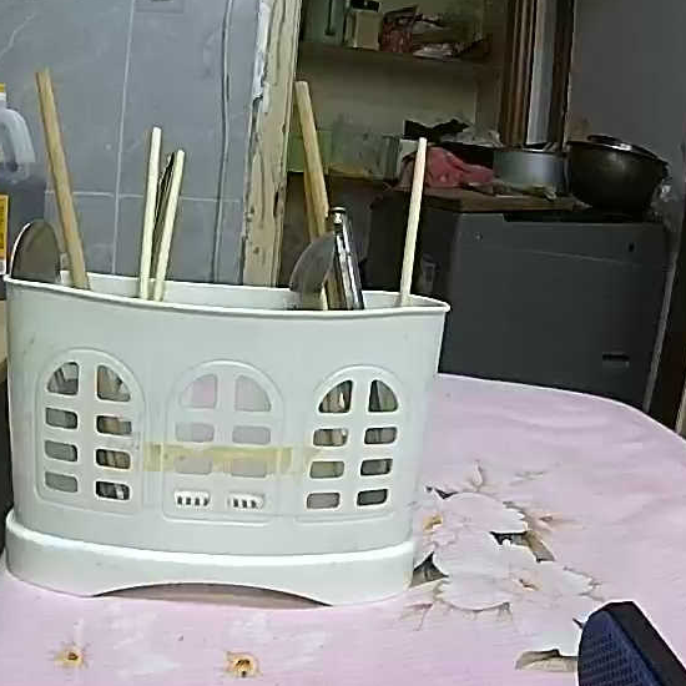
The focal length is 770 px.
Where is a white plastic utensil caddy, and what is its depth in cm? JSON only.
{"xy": [211, 434], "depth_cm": 29.5}
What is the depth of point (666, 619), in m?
0.318
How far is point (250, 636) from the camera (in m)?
0.294
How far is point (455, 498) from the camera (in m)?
0.429
